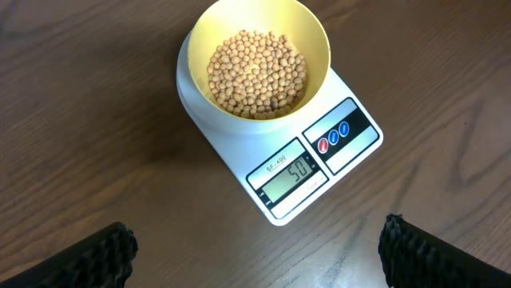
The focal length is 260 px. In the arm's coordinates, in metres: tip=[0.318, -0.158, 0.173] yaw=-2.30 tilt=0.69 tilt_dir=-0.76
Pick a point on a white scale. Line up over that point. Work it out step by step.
White scale: pixel (288, 162)
Where the gripper would land: (251, 217)
Offset right in the image ≈ 0.037 m
Offset up in the image ≈ 0.055 m
Image right, in the arm's axes = (cos(yaw), sin(yaw)) = (cos(-2.30), sin(-2.30)) = (-0.666, -0.746)
Image up, in the arm's axes = (-sin(yaw), cos(yaw)) = (0.746, -0.666)
Move = offset right · image right + offset up · image up = 0.037 · (-0.666, -0.746) + 0.055 · (0.746, -0.666) = (0.016, -0.064) m
Goal = tip + move = (0.318, -0.158) + (0.016, -0.064) = (0.334, -0.222) m
Length of the move = √(0.016² + (-0.064)²) = 0.066 m
Already lined up (within 0.02 m)? 0.066 ≥ 0.02, so no
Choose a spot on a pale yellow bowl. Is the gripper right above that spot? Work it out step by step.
Pale yellow bowl: pixel (281, 16)
Where the gripper would land: (251, 217)
Offset right in the image ≈ 0.025 m
Offset up in the image ≈ 0.185 m
Image right, in the arm's axes = (cos(yaw), sin(yaw)) = (cos(-2.30), sin(-2.30)) = (-0.666, -0.746)
Image up, in the arm's axes = (-sin(yaw), cos(yaw)) = (0.746, -0.666)
Move = offset right · image right + offset up · image up = 0.025 · (-0.666, -0.746) + 0.185 · (0.746, -0.666) = (0.121, -0.142) m
Goal = tip + move = (0.318, -0.158) + (0.121, -0.142) = (0.439, -0.300) m
Length of the move = √(0.121² + (-0.142)²) = 0.187 m
Lined up (within 0.02 m)? 0.187 ≥ 0.02, so no
